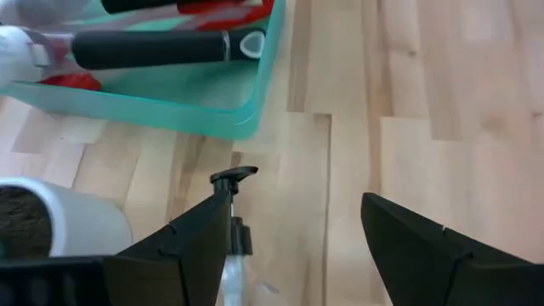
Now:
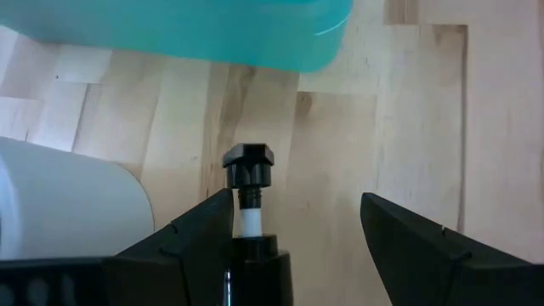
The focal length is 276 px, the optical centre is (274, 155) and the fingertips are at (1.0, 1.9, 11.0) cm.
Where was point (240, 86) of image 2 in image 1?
[195, 147]
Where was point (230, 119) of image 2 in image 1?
[188, 169]
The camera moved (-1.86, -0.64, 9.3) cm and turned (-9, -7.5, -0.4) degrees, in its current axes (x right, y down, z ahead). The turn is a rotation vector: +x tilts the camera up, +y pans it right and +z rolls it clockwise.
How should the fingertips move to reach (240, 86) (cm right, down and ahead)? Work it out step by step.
Match in image 1: (195, 147)
Lens distortion: small, but there's too little parallax to triangulate reliably
Estimated depth ≈ 16.6 cm
Right of the camera = (x - centre x) · depth / focal length = (240 - 274) · 16.6 / 276 = -2.0 cm
Down from the camera = (y - centre y) · depth / focal length = (86 - 155) · 16.6 / 276 = -4.2 cm
Offset = (right, down, depth) - fingertips = (-2.0, -4.2, 16.6) - (1.0, 1.9, 11.0) = (-3.0, -6.1, 5.6) cm
Between the fingers? no
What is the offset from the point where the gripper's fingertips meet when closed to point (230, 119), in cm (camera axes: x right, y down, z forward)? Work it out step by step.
Match in image 1: (188, 169)
Lens distortion: small
Corrected for the turn = (188, 169) rotated by (9, 7.5, 0.4) degrees = (226, 125)
Shift in y = 125 - 119 = 6 px, too small to triangulate
Estimated depth ≈ 16.4 cm
Right of the camera = (x - centre x) · depth / focal length = (230 - 274) · 16.4 / 276 = -2.6 cm
Down from the camera = (y - centre y) · depth / focal length = (119 - 155) · 16.4 / 276 = -2.1 cm
Offset = (right, down, depth) - fingertips = (-2.6, -2.1, 16.4) - (1.0, 1.9, 11.0) = (-3.6, -4.0, 5.4) cm
Between the fingers? no
